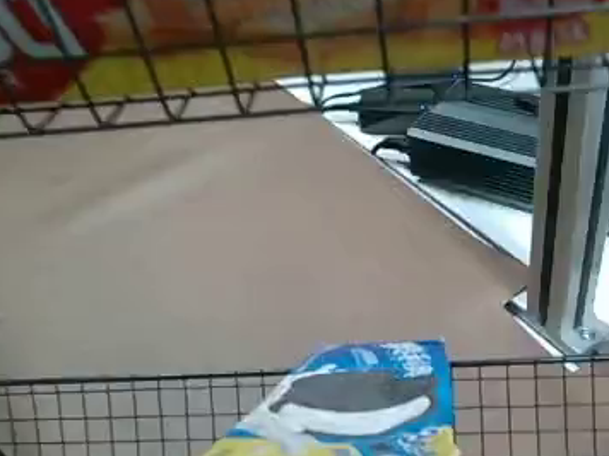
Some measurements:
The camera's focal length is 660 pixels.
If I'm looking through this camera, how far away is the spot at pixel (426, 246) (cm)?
Roughly 61.2 centimeters
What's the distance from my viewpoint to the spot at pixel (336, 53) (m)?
Roughly 0.115 meters
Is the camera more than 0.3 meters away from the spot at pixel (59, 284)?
Yes
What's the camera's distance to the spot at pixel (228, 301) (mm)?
Roughly 605 millimeters
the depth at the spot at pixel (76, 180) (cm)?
Roughly 80.8 centimeters
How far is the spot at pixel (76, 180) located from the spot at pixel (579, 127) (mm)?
Roughly 601 millimeters
